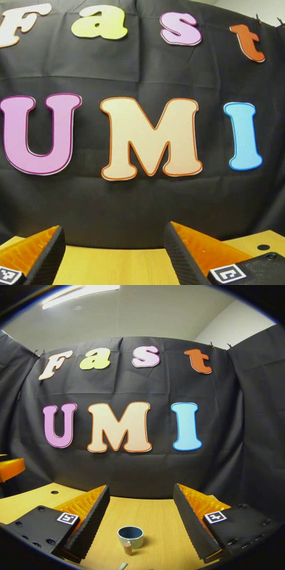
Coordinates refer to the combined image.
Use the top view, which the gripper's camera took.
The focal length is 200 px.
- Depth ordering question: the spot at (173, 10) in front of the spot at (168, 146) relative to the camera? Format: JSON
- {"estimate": false}
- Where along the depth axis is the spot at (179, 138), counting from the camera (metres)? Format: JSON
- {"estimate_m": 0.680}
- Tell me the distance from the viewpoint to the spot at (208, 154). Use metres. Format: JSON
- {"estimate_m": 0.699}
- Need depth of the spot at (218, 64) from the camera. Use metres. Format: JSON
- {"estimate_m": 0.755}
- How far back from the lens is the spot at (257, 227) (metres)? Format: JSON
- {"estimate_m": 0.732}
